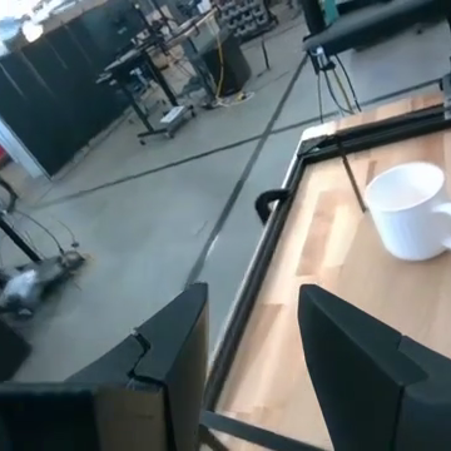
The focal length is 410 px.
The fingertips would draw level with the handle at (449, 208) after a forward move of 30.7 cm.
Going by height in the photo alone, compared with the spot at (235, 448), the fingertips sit higher.
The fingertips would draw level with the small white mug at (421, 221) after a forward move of 31.3 cm.
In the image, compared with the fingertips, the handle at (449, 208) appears higher.
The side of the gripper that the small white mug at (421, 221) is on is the right.
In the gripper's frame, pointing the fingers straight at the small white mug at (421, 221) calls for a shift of 20.6 cm to the right and 8.4 cm down.
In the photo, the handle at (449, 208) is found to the right of the gripper.
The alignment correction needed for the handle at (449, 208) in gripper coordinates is 23.0 cm to the right and 6.8 cm down.
